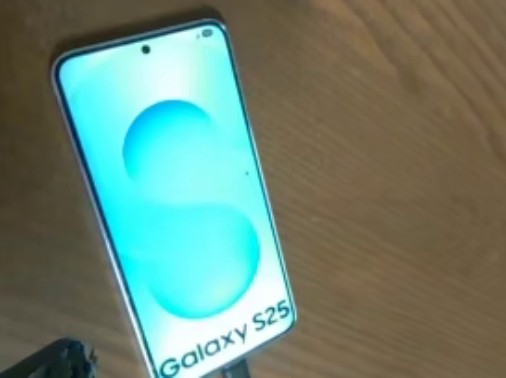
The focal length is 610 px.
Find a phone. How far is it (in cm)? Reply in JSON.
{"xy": [149, 95], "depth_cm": 22.7}
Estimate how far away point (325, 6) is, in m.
0.28
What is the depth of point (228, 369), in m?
0.27
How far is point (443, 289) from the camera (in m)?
0.35
